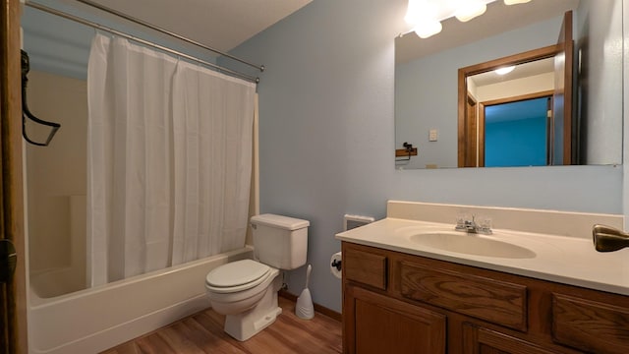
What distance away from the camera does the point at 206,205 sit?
2.01m

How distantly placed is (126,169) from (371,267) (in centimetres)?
164

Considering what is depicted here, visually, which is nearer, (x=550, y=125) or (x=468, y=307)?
(x=468, y=307)

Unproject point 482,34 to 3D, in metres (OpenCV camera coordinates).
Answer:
(0.85, -0.72, 1.26)

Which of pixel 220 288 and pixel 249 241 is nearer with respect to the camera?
pixel 220 288

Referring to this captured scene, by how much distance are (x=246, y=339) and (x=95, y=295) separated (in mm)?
926

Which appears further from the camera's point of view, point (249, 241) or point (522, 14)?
point (249, 241)

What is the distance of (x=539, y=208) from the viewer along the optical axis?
1.13 m

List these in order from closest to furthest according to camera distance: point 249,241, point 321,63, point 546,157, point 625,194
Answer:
1. point 625,194
2. point 546,157
3. point 321,63
4. point 249,241

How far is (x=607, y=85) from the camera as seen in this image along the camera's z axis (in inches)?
38.2

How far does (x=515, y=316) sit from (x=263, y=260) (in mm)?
1534

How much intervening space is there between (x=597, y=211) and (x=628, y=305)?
1.98 feet

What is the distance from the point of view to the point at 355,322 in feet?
3.54

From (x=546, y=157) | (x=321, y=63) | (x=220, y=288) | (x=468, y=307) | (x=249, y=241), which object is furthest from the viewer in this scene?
(x=249, y=241)

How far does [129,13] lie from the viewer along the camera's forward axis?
79.7 inches

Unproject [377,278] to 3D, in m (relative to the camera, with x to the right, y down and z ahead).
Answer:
(0.26, 0.41, 1.00)

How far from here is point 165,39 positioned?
7.91 ft

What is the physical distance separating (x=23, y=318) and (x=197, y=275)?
57.1 inches

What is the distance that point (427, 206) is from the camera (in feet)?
4.51

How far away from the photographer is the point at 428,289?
0.89 meters

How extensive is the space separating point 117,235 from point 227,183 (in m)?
0.82

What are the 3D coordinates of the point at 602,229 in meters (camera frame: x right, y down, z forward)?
(0.70, 0.13, 0.60)

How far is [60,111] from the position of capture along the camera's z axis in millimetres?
1890
